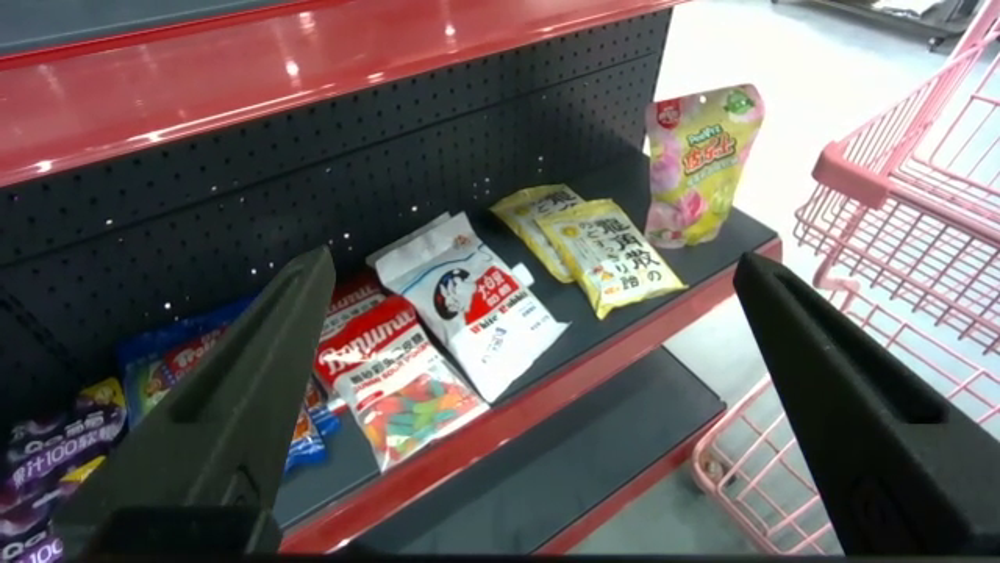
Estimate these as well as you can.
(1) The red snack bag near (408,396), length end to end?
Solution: around 15.9 centimeters
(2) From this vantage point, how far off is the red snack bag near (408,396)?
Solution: around 53.1 centimeters
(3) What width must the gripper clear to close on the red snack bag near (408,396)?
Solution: around 10.3 centimeters
